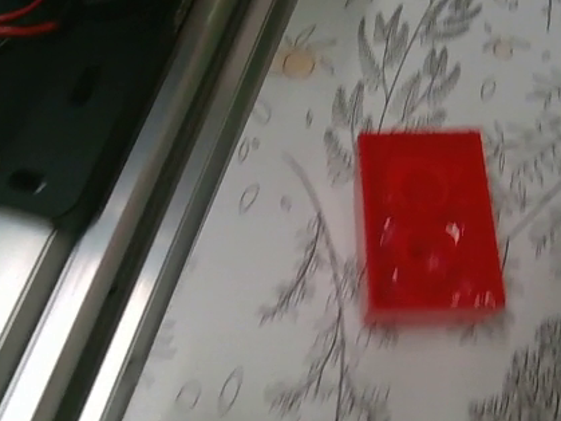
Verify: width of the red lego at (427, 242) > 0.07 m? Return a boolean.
False
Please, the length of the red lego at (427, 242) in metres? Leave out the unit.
0.051
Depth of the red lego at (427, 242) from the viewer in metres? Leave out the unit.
0.132
